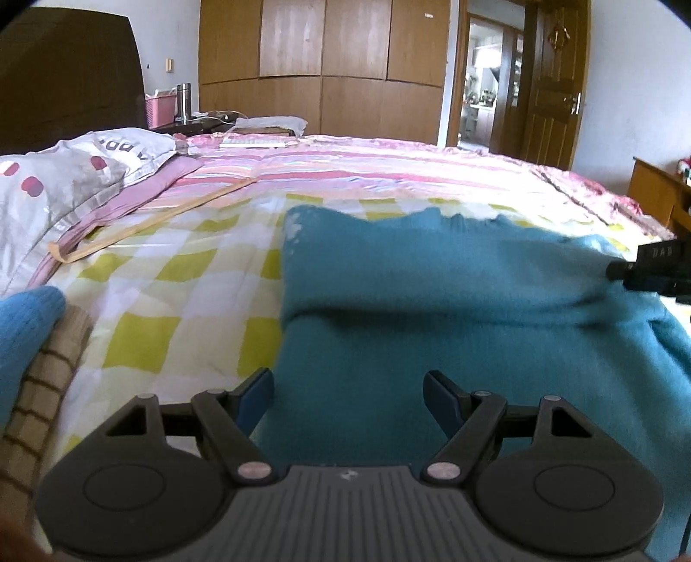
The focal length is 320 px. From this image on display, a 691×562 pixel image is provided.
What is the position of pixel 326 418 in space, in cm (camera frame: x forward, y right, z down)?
(14.8, -1.0, 5.6)

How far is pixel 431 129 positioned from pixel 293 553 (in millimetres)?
2331

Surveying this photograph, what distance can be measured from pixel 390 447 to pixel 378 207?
36.2 centimetres

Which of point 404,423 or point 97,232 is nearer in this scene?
point 404,423

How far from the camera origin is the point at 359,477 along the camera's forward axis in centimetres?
5.8

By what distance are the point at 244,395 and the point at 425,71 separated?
7.452 ft

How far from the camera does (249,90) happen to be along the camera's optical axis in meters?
1.68

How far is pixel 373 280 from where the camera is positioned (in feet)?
0.71

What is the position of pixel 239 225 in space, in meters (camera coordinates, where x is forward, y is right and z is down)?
(0.363, -0.129, -0.091)

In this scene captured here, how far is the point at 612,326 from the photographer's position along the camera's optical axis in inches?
8.63

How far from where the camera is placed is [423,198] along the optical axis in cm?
49.0

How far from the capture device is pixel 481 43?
9.801 ft

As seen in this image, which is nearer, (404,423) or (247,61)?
(404,423)

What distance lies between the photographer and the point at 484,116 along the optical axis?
13.731 ft

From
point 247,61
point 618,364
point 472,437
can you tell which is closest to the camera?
point 472,437

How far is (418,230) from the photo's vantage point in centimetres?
29.8

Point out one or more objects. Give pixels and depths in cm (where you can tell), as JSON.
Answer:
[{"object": "folded tan checked garment", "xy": [39, 389]}, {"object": "pink striped quilt", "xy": [388, 168], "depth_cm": 67.1}, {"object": "wooden stick", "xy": [172, 212], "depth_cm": 41.8}, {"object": "checked bed sheet", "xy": [173, 277], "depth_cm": 26.5}, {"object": "teal knitted sweater", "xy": [432, 293], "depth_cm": 21.2}]

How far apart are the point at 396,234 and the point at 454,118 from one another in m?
2.66
